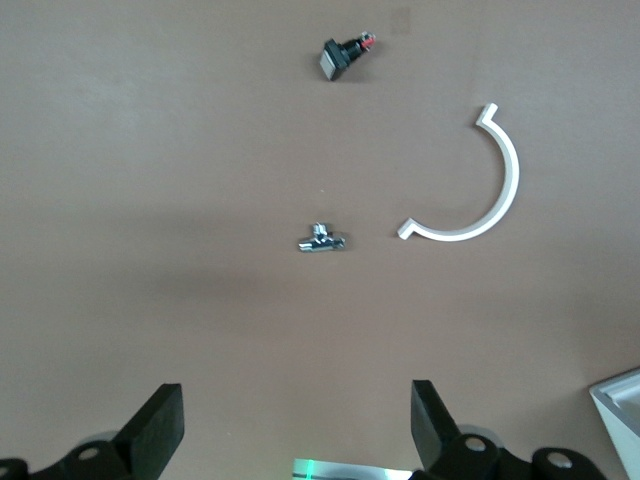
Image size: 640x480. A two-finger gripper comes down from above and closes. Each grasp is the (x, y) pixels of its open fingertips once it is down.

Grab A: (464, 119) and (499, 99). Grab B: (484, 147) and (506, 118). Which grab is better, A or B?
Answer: B

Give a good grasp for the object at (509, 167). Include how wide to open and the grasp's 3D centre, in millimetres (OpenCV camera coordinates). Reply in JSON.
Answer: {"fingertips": [[486, 201], [506, 215]], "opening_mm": 32, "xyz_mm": [223, -46, 497]}

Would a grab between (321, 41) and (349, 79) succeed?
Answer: Yes

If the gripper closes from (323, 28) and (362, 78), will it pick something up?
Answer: Yes

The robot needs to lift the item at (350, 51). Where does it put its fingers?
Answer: [[330, 33], [360, 69]]

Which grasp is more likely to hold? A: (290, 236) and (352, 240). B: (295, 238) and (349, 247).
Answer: B

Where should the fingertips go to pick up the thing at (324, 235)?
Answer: [[308, 209], [332, 266]]

